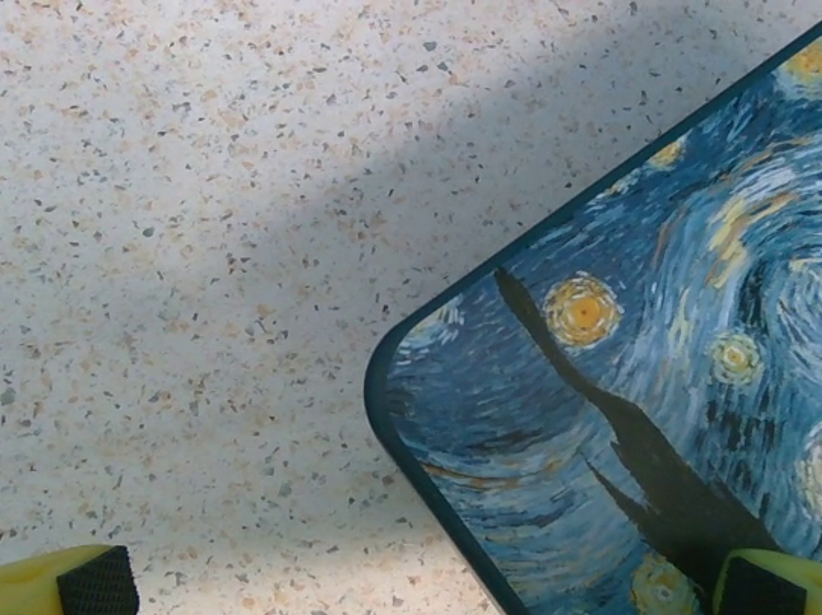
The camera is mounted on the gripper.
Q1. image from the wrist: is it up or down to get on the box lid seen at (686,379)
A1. Up

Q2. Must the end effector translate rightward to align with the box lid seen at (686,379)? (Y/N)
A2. Y

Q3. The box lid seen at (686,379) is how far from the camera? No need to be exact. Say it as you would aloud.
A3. One hundred three millimetres

